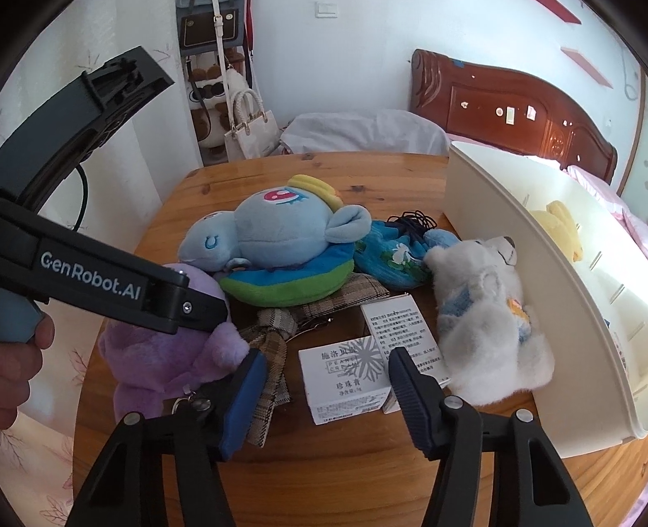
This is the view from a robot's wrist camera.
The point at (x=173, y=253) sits 24.1cm from the camera.
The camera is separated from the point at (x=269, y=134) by 68.7cm.
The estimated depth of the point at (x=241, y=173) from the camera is 37.5cm.
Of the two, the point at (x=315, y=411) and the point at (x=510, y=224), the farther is the point at (x=510, y=224).
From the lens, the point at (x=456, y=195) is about 23.2cm away.
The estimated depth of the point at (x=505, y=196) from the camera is 14.8cm.
